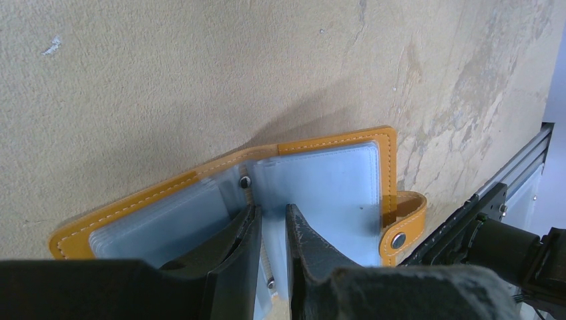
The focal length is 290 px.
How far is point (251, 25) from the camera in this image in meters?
0.129

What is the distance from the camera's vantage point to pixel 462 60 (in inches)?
10.00

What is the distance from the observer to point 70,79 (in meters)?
0.096

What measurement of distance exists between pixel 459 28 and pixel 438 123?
80 mm

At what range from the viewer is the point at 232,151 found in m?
0.140

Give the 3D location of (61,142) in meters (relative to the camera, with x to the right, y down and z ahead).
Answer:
(-0.078, -0.007, 0.098)

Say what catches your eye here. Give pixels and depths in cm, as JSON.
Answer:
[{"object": "card holder", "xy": [334, 180], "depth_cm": 14.4}]

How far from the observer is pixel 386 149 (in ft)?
0.471

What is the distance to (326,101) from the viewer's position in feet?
0.551

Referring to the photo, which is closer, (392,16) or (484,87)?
(392,16)

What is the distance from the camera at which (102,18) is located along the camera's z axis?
0.317 feet

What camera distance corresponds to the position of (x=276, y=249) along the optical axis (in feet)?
0.525

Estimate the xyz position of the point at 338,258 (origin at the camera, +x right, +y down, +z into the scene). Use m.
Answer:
(0.014, 0.026, 0.079)

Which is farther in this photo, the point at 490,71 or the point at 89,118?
the point at 490,71

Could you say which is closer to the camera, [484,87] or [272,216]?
[272,216]

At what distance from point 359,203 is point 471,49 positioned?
0.702 feet

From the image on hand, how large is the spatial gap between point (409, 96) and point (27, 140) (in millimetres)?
223

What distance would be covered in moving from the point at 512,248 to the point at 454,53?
0.225m
